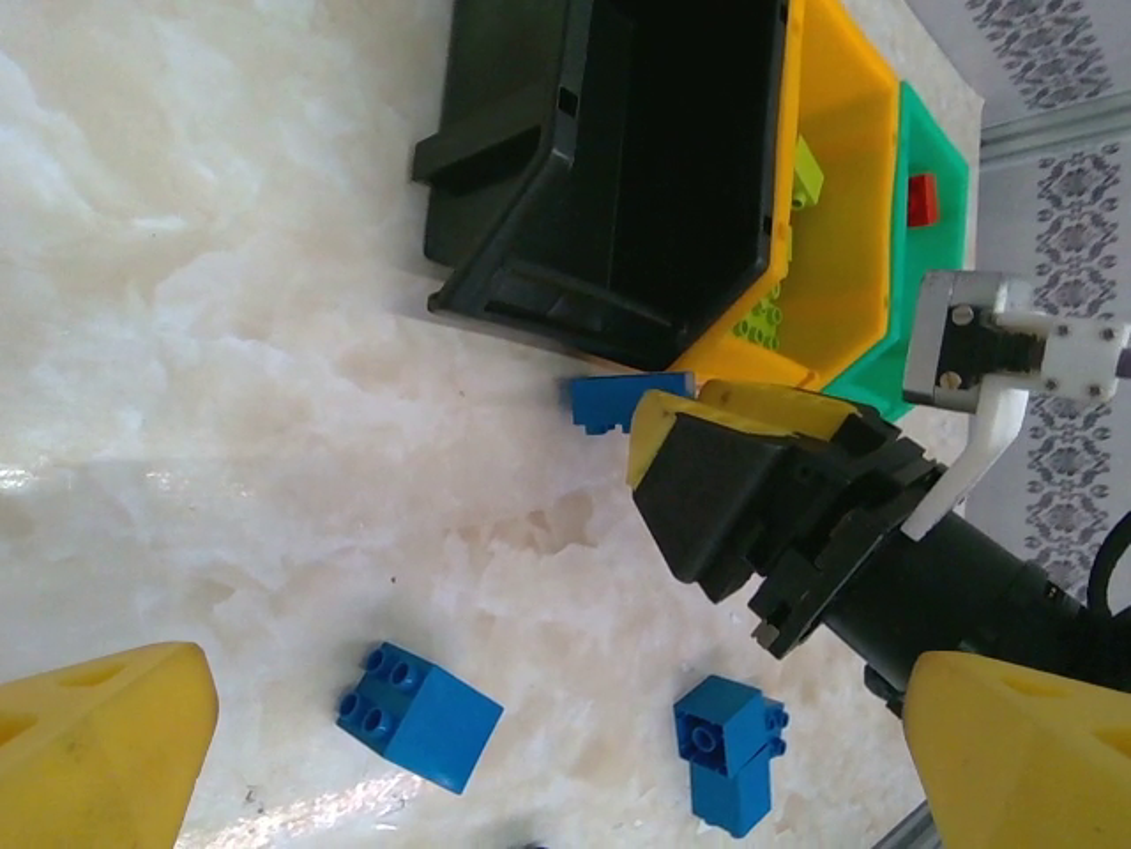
If they were matching objects, which would take up fewer pixels in this wrist-camera shot, the blue lego near <410, 708> or the blue brick near <725, 720>?
Answer:
the blue brick
If the blue brick near <725, 720> were turned to face the blue lego near <410, 708>, would it be facing to the left or right in the photo?
Answer:
left
If an ultrasonic sensor beside the lens pinged both, which echo would return first: the blue lego near <410, 708> or the blue brick near <725, 720>?
Answer:
the blue lego
Once the picture is given a quarter turn to the right, is the blue brick near <725, 720> positioned lower or higher than the blue lego near <410, 708>?
Answer:
lower
